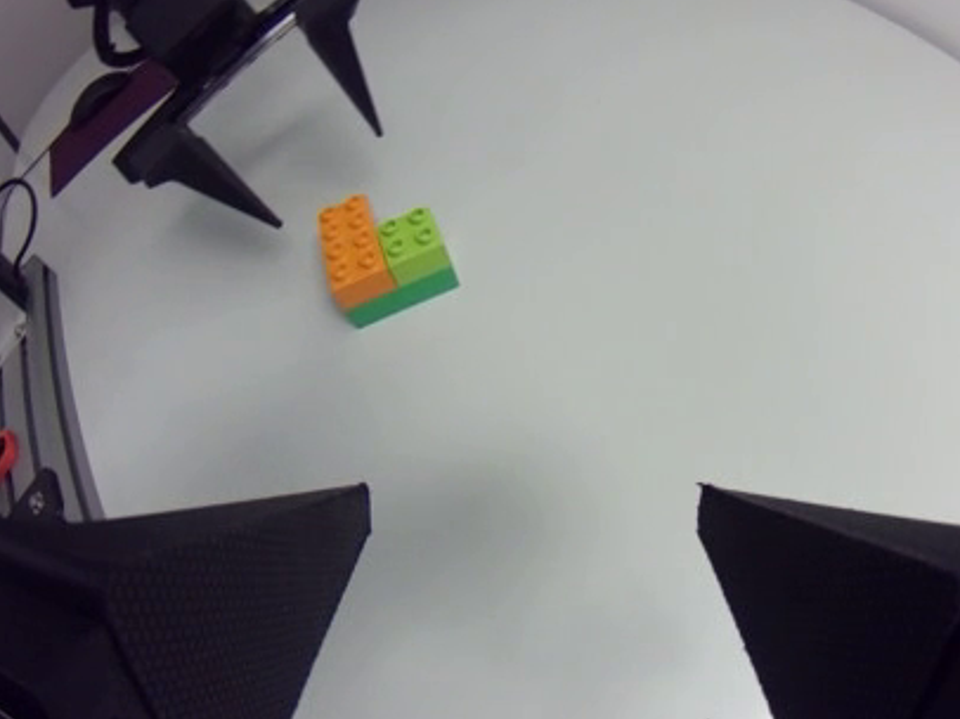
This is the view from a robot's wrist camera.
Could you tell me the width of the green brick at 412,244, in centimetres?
2.9
